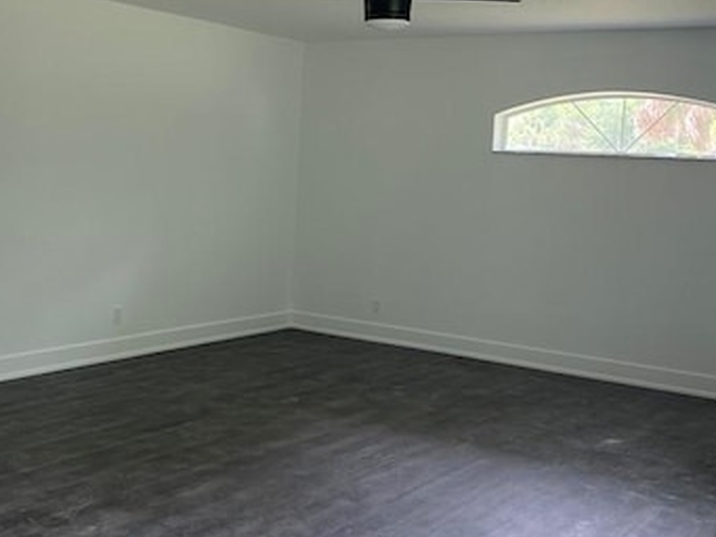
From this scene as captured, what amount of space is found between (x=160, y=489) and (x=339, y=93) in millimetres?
4638

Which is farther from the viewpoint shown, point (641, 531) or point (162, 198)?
point (162, 198)

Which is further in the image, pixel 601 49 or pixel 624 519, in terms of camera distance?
pixel 601 49

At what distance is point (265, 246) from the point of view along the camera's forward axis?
27.3 feet

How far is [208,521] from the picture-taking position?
406cm

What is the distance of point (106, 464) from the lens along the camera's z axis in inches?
184

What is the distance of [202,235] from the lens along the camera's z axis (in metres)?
7.63

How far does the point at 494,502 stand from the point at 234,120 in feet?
13.9

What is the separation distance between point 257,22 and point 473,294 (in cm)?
262

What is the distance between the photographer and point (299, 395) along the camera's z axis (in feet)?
20.6

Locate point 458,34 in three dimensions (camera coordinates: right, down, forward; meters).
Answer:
(0.75, -1.76, 7.56)

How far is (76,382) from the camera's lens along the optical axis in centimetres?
622

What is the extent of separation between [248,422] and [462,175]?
3043 millimetres

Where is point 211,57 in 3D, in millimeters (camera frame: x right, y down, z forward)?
(-1107, -1588, 7462)

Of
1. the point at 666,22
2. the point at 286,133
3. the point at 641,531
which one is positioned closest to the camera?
the point at 641,531

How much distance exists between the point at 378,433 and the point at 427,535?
4.84ft

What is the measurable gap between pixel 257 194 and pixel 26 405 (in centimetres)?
309

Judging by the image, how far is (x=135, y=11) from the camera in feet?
22.1

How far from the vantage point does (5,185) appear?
6.04 meters

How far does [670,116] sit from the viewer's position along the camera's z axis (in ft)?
23.0

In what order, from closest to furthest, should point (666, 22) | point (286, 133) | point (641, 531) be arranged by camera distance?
point (641, 531)
point (666, 22)
point (286, 133)

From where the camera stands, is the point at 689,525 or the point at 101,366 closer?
the point at 689,525

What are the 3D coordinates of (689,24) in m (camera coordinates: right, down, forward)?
(2.14, -1.58, 6.59)
